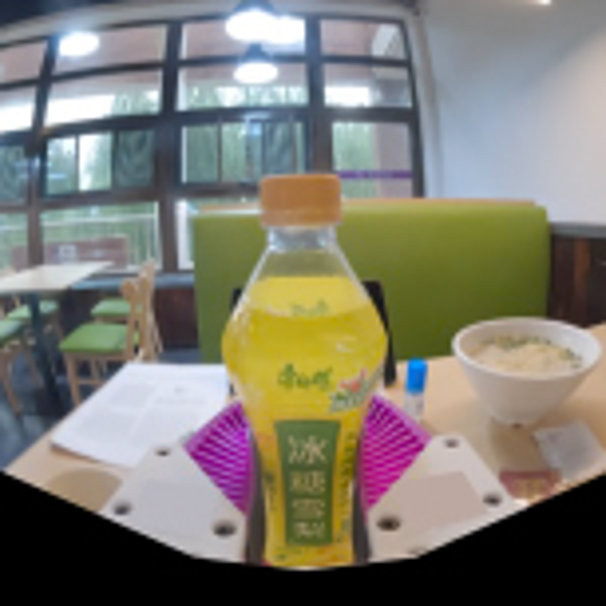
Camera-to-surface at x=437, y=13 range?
Approximately 1.84 meters
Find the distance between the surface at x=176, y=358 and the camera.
Approximately 2.61 meters
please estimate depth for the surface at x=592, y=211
Approximately 1.00 meters
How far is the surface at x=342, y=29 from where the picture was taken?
Approximately 2.44 meters
